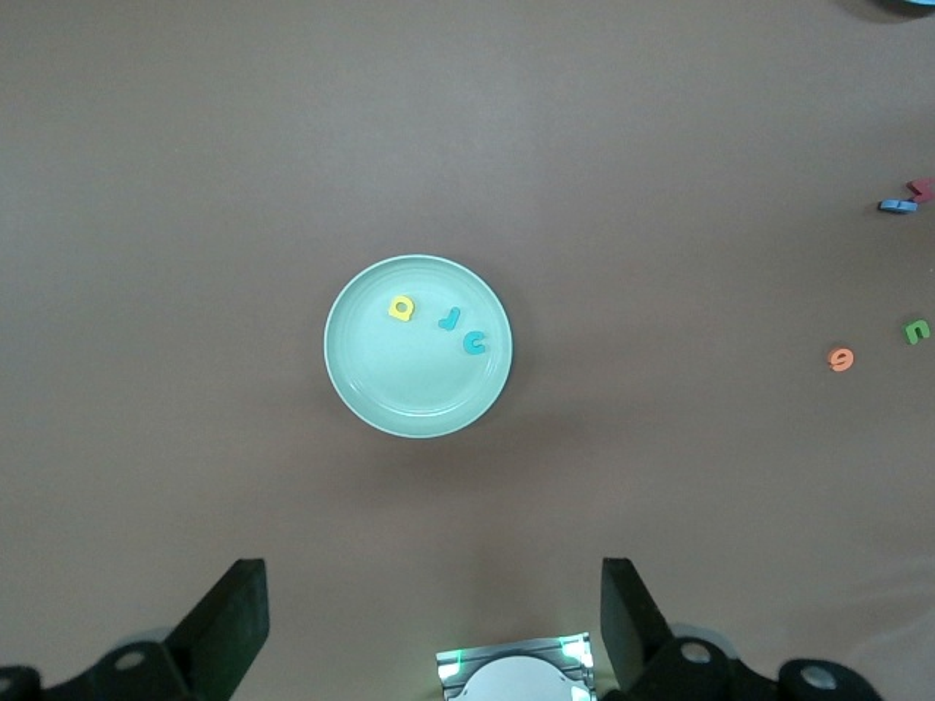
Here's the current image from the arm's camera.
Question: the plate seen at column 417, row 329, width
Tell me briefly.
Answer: It measures about 7.8in.

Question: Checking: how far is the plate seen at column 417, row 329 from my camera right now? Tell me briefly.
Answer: The plate seen at column 417, row 329 sits about 24.2in away.

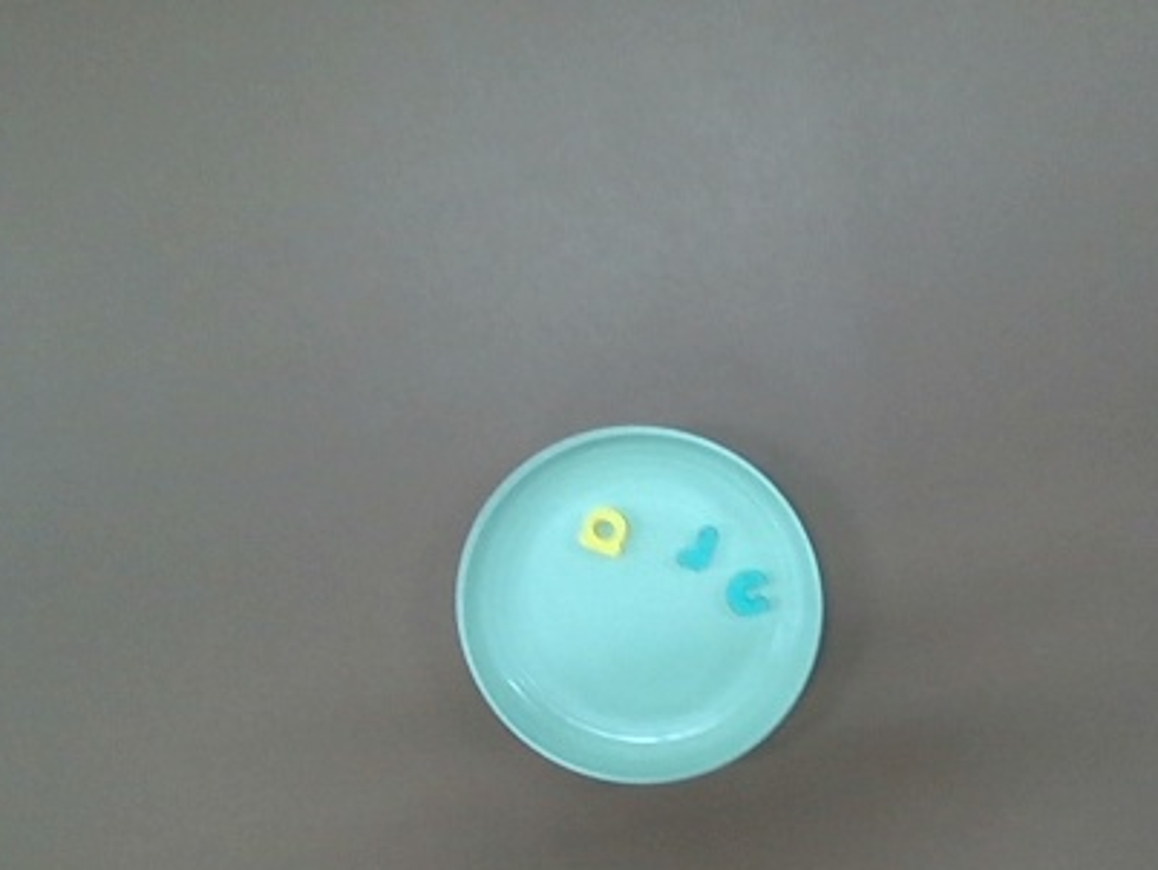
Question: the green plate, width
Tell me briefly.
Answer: It measures about 7.8in.

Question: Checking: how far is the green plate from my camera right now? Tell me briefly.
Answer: The green plate sits about 24.9in away.

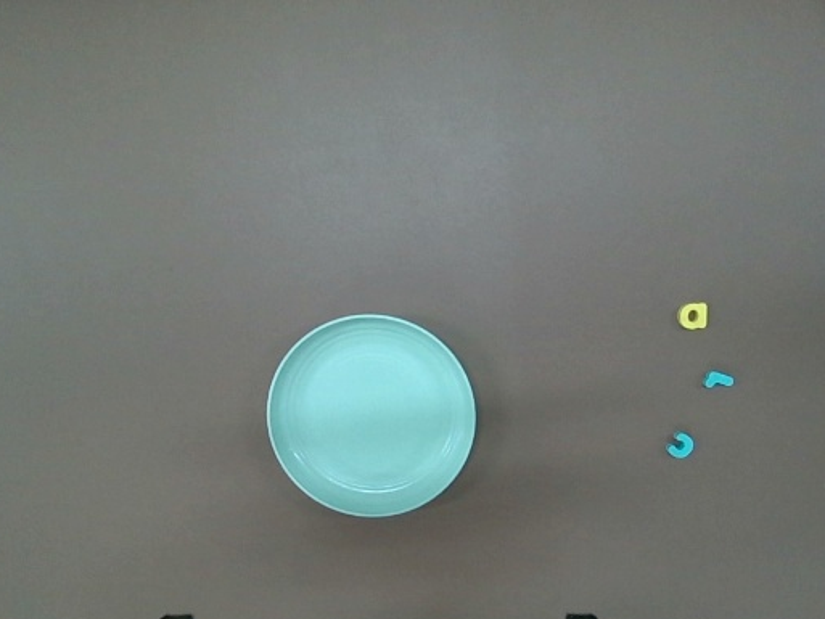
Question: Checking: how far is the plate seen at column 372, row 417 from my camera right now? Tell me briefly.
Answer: The plate seen at column 372, row 417 sits about 24.1in away.

